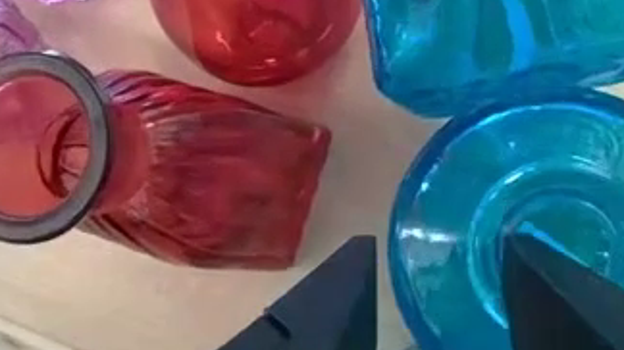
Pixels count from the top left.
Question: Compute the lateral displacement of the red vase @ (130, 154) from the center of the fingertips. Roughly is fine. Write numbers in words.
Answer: left by six centimetres

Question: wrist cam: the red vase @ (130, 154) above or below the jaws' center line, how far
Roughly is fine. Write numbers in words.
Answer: up by one centimetre

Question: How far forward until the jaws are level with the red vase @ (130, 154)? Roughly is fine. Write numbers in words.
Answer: two centimetres

